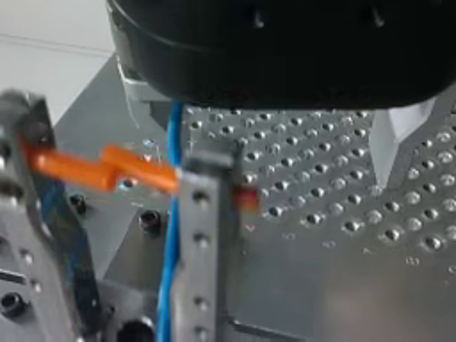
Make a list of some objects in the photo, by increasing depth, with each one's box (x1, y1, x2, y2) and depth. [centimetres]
- black bolt: [139, 210, 162, 235]; 26.7 cm
- black bolt: [69, 194, 87, 216]; 28.1 cm

